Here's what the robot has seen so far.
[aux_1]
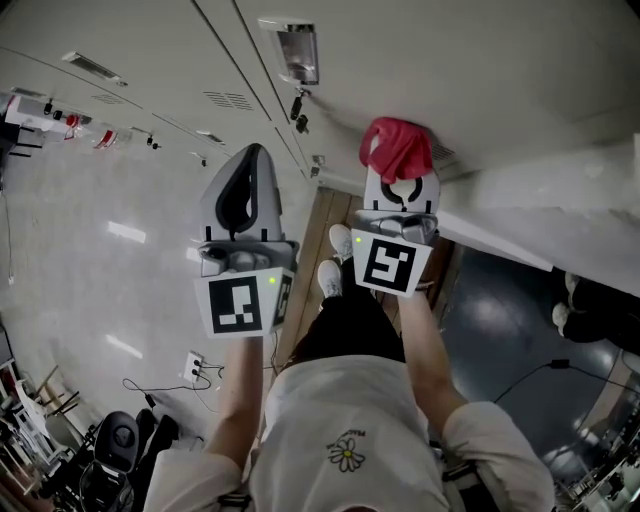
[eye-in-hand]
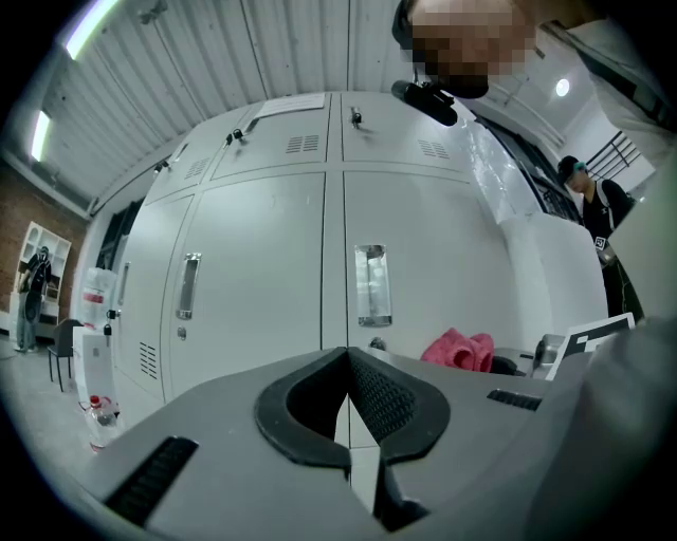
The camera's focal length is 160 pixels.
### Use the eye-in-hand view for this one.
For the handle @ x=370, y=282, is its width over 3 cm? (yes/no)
yes

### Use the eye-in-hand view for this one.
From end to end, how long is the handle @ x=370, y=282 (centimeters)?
10.4 cm or so.

